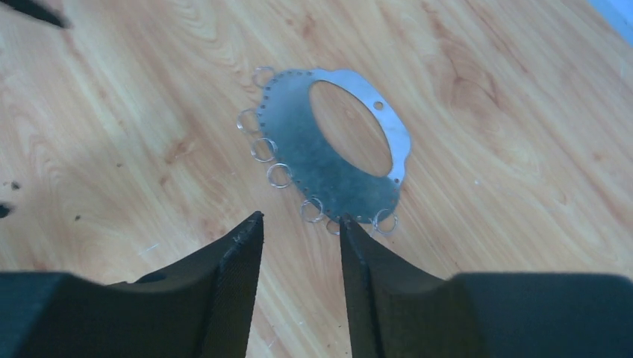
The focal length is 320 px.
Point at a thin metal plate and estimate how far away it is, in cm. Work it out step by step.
Location: (352, 192)
Endpoints: (286, 70), (392, 211)
Apparent span = √((392 - 286)² + (211 - 70)²) = 176 px
Actual span ≈ 17.1 cm
Distance = focal length · actual span / apparent span = 320 · 17.1 / 176 = 31.1 cm
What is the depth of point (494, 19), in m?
0.317
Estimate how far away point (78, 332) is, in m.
0.036
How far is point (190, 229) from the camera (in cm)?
30.2
